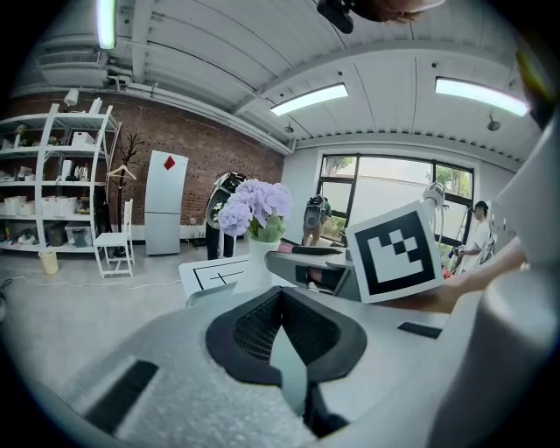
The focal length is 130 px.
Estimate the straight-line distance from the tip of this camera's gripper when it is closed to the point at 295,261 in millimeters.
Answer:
33

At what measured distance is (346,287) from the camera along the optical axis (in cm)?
9.9

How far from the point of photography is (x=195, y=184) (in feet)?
7.135

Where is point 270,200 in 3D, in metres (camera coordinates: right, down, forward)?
(-0.014, -0.033, 0.204)

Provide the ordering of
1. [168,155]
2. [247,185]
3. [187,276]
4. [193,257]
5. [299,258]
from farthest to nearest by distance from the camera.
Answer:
[193,257] > [168,155] > [187,276] > [247,185] > [299,258]

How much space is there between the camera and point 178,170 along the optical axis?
4.952 feet

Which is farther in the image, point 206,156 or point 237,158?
point 237,158

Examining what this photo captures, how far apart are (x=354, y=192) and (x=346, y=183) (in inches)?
11.83

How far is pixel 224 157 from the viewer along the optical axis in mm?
2444

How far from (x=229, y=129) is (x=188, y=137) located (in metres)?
0.874

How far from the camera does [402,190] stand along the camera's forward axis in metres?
2.060

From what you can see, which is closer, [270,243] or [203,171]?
[270,243]

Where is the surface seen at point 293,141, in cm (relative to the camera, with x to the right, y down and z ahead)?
(36.4, -217.4, 322.7)

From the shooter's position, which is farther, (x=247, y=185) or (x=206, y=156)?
(x=206, y=156)

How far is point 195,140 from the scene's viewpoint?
195.1 centimetres

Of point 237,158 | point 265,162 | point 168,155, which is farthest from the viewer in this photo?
point 265,162

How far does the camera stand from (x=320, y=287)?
0.403 feet

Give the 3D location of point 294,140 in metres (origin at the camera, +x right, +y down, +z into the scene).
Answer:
(0.387, -2.192, 3.210)

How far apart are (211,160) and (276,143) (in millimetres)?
1520

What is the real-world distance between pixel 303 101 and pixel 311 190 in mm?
1986

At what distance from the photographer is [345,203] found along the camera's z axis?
2.837 m

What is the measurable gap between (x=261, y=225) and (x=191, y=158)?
8.701 ft

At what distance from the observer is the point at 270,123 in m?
2.634

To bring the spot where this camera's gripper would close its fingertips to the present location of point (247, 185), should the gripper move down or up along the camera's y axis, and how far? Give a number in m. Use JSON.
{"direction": "up", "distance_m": 0.115}

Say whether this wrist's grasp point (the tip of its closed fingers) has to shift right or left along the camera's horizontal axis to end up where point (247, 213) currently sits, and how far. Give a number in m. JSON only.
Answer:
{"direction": "left", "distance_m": 0.048}

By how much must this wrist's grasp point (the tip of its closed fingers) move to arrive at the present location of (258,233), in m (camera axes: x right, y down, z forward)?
(-0.042, -0.036, 0.099)

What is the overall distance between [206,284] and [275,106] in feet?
7.700
